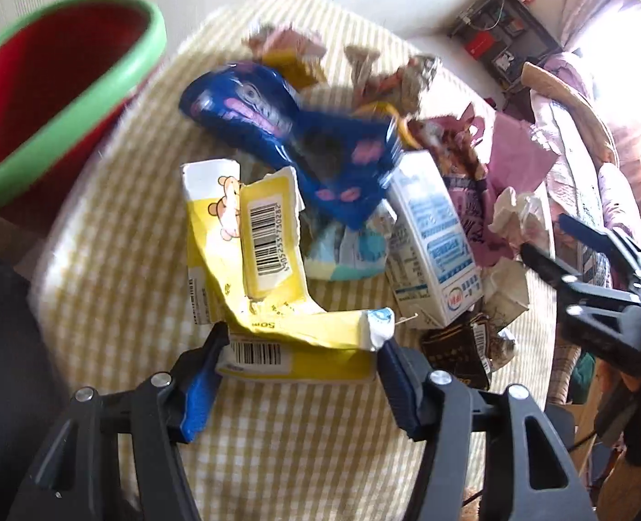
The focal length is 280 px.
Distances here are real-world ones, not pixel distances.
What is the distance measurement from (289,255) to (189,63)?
0.19m

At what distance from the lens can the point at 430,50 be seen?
49.08 inches

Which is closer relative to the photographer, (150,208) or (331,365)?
(331,365)

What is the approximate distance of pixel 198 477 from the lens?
0.11m

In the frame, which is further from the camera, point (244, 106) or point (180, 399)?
point (244, 106)

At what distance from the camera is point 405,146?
17.4 cm

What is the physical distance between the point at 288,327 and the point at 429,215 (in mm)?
121

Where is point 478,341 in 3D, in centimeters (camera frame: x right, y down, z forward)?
(10.3, 5.3, 15.6)

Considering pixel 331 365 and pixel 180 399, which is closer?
pixel 180 399

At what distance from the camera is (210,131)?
0.418 ft

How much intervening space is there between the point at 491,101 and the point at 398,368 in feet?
5.76

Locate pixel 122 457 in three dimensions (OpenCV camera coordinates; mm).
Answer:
(-104, 109, 95)

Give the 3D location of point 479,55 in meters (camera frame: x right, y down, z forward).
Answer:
(1.306, -1.599, 1.513)

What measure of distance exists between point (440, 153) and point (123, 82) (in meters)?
0.22

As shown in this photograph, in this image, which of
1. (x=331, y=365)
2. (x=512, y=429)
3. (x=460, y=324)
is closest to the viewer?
(x=512, y=429)

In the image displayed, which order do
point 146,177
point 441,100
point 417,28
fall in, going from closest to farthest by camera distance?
1. point 146,177
2. point 441,100
3. point 417,28

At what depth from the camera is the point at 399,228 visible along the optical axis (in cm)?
16.1

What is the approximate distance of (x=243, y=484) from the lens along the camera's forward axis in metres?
0.12

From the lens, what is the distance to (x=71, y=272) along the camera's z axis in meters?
0.10

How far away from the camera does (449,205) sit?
0.17 meters

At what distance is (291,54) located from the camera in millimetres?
142

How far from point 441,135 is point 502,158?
0.06 m

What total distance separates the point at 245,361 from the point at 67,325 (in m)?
0.10
